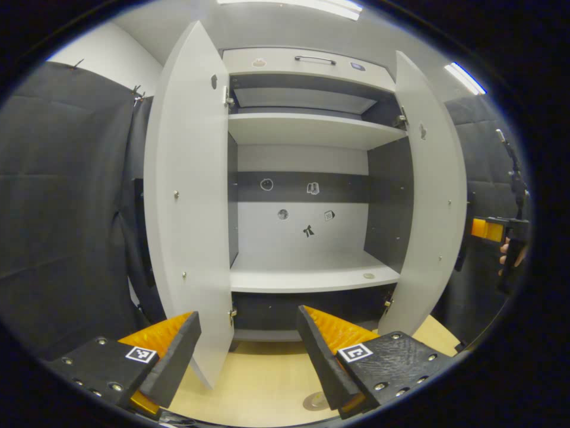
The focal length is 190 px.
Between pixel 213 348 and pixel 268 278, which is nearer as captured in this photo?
pixel 213 348

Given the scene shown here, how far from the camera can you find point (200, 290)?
0.774 ft

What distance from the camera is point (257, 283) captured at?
0.440 metres

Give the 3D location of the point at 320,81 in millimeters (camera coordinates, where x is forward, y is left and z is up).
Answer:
(412, -127, 422)

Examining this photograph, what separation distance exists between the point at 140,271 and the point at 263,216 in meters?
0.800

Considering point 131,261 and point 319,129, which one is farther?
point 131,261

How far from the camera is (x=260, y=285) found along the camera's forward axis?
431 mm

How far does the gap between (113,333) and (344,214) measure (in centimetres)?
134.8

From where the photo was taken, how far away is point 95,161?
56.9 centimetres

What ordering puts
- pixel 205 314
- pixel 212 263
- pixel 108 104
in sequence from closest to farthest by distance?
pixel 205 314 → pixel 212 263 → pixel 108 104

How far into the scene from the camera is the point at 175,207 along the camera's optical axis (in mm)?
177

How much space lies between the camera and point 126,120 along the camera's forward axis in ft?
2.446

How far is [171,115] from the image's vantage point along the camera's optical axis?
0.494 feet

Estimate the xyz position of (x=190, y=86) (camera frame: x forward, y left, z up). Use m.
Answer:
(0.177, 0.114, 0.199)

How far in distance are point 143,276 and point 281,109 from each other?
118.5 centimetres

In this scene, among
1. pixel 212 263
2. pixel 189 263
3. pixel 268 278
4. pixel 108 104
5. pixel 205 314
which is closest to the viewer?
pixel 189 263

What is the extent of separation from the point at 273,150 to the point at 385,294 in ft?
2.252

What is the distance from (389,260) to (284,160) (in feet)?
1.759

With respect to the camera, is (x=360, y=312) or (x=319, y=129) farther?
(x=360, y=312)

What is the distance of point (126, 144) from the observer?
0.783 metres

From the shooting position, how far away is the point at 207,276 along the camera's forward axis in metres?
0.266

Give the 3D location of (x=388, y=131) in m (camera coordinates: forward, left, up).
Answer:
(0.435, -0.306, 0.258)

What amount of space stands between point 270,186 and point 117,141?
38.19 inches
